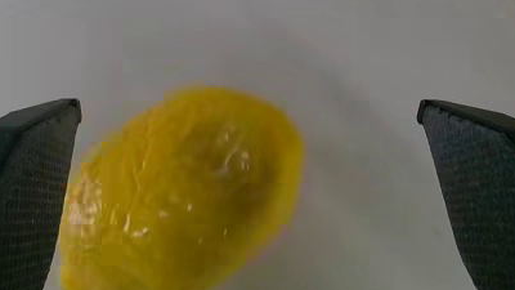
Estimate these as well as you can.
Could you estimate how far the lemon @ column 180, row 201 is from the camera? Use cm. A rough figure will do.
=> approx. 13cm
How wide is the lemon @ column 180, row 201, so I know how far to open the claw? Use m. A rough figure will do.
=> approx. 0.05m
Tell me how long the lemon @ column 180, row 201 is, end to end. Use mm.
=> approx. 75mm
